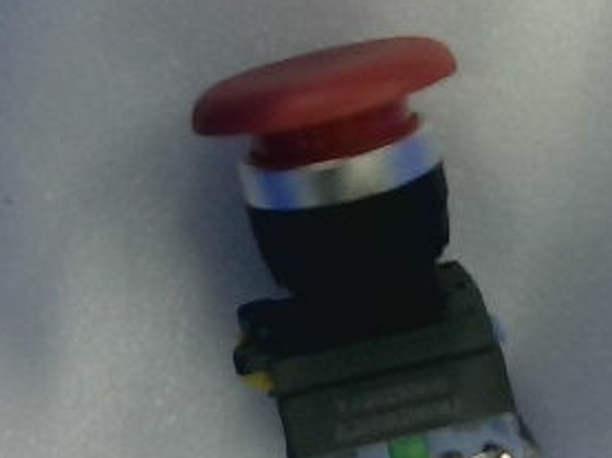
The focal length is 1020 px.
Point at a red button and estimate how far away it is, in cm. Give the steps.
Location: (324, 104)
Opposite edges: (197, 130), (434, 83)
Size in pixels = √((434 − 197)² + (130 − 83)²) = 242 px
Real size ≈ 3.4 cm
Distance = focal length × real size ÷ size in pixels = 1020 × 3.4 ÷ 242 = 14.3 cm
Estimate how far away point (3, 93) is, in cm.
16.6
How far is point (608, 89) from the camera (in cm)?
17.2
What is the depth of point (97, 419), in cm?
17.6
